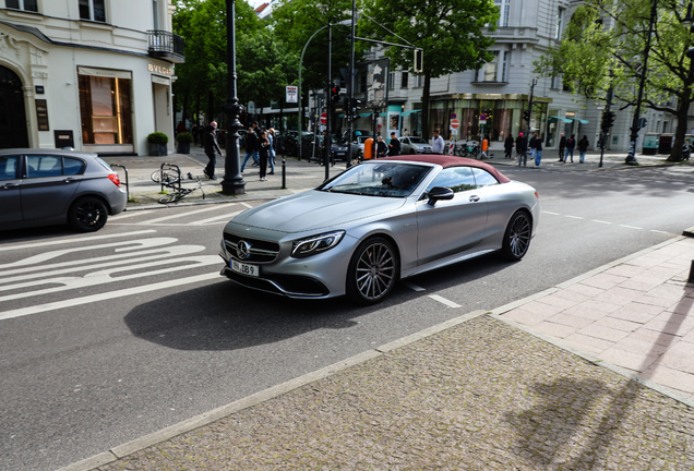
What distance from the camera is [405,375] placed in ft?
12.7

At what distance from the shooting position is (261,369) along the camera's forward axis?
4.16 m

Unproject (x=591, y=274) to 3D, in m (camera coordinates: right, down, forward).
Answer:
(3.21, 0.51, 6.96)

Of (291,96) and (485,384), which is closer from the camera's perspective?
(485,384)

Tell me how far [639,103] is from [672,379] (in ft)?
109

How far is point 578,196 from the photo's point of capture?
16406mm

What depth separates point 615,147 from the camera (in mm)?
54719

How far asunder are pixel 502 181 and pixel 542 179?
16.3 meters

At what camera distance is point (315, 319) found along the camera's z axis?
207 inches

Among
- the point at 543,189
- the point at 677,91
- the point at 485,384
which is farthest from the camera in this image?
the point at 677,91

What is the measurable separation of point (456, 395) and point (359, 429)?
2.57 ft

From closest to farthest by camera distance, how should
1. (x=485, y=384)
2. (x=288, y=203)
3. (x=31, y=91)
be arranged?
(x=485, y=384) < (x=288, y=203) < (x=31, y=91)

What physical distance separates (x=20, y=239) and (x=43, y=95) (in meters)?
16.0

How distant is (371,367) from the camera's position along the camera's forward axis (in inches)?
157

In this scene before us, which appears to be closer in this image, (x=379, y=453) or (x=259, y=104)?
(x=379, y=453)

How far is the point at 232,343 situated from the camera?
4.65 m

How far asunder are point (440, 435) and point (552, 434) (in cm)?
67

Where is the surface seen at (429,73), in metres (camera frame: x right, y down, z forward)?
(5.60, -11.02, 36.12)

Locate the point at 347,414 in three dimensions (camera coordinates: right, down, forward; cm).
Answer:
(0, 113, 334)

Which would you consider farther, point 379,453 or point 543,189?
point 543,189

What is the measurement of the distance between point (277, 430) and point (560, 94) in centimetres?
5085

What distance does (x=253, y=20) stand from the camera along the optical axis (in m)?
48.2

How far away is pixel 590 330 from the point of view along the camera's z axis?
4.95 m
